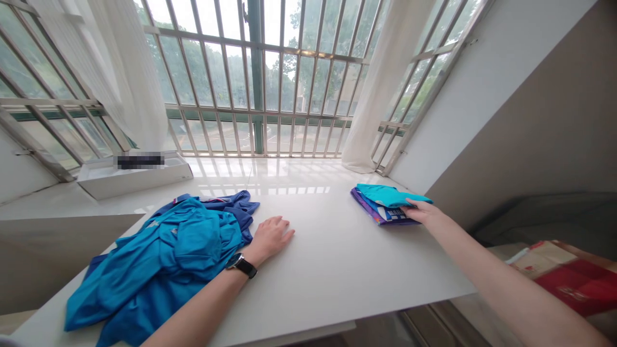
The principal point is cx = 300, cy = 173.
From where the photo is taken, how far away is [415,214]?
418mm

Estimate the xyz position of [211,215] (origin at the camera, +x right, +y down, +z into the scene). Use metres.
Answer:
(-0.252, 0.158, 0.423)

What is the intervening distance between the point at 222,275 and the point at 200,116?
1.11 meters

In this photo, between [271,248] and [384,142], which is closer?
[271,248]

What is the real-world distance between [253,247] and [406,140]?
1.01 meters

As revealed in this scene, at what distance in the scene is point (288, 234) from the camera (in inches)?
16.13

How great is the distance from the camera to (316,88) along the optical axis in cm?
96.1

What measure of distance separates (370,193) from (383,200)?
7.9 cm

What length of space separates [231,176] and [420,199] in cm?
135.1

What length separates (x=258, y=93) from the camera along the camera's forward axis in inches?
37.22

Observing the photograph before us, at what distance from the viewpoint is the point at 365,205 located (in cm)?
55.7

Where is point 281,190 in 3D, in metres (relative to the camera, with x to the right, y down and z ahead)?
(-0.192, 0.231, 1.508)

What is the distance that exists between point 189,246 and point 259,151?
3.321ft

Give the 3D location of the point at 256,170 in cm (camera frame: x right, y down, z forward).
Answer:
(-39.5, -3.0, 132.7)

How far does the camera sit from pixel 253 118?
1.07m

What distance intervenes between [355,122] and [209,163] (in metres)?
1.19

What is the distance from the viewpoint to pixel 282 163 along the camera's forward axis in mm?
1268

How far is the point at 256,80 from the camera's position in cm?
91.0

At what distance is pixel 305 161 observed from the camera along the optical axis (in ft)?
4.14
